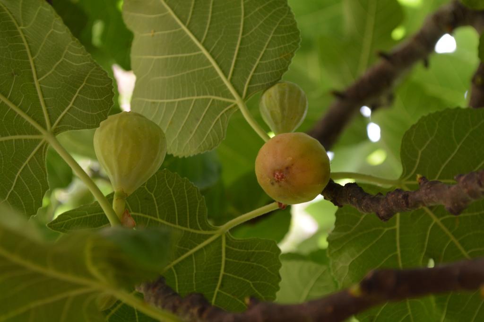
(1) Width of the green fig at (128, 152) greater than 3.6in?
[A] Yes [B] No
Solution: B
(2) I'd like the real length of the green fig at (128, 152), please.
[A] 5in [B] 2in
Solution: B
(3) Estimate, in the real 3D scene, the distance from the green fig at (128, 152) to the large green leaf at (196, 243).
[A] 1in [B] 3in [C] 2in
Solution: B
